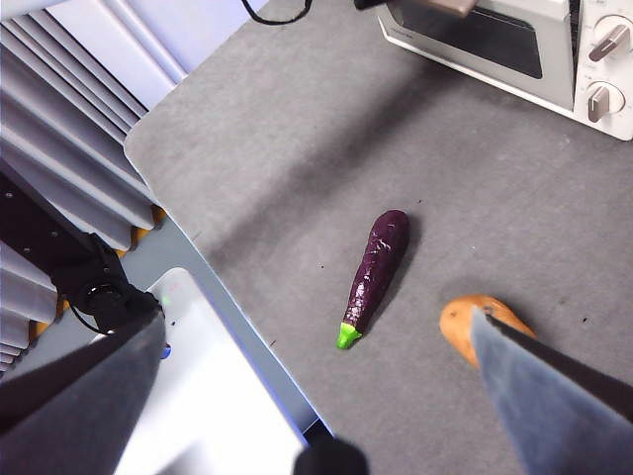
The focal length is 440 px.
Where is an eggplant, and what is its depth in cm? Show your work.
Location: (378, 261)
Edge pixels: (352, 345), (399, 210)
Apparent span = sqrt((399 - 352)^2 + (345 - 210)^2) = 143 px
Physical span ≈ 16.2 cm
Depth = focal length * physical span / apparent span = 440 * 16.2 / 143 = 49.8 cm
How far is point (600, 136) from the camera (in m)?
0.49
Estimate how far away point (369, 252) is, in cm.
49.6
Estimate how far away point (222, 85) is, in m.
0.79
